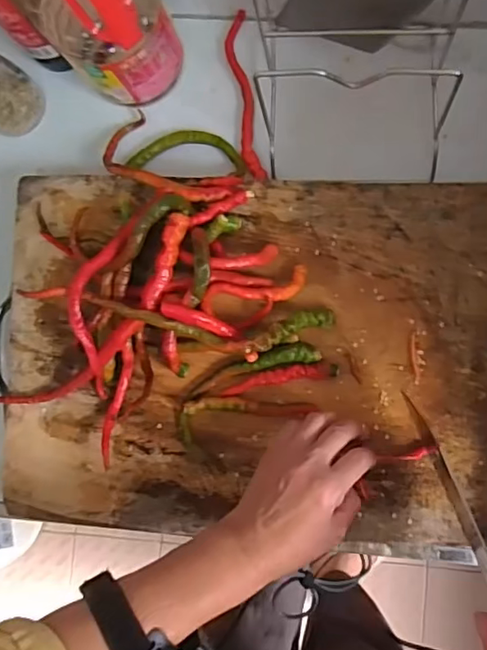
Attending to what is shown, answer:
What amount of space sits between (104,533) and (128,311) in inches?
40.55

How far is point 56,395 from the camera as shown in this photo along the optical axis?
19.73 inches

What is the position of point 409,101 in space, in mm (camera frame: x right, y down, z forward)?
(163, -220, 508)

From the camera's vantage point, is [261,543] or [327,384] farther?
[327,384]

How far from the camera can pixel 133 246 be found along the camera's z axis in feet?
1.444

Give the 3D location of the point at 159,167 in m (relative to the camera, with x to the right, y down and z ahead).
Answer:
(-0.086, -0.164, 0.568)

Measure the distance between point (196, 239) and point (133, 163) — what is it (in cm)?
14.4

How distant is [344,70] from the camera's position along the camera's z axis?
519 millimetres

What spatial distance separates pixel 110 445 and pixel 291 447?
0.171 m

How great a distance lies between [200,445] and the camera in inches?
19.15

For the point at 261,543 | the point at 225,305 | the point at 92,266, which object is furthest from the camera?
the point at 225,305

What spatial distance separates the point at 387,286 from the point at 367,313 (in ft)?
0.100

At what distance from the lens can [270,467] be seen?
423mm

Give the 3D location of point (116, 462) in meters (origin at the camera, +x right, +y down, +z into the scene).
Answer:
(-0.110, 0.121, 0.496)

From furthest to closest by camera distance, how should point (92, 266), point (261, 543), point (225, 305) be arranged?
point (225, 305)
point (92, 266)
point (261, 543)

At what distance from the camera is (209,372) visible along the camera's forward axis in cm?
49.5

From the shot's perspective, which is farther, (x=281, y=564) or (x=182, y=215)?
(x=182, y=215)

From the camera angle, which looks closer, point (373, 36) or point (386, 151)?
point (373, 36)

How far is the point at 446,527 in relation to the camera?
44.4 cm

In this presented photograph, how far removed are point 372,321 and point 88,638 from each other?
0.310 meters

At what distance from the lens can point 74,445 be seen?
1.650 ft

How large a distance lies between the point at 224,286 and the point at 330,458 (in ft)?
0.556

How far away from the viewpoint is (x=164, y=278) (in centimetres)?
45.1
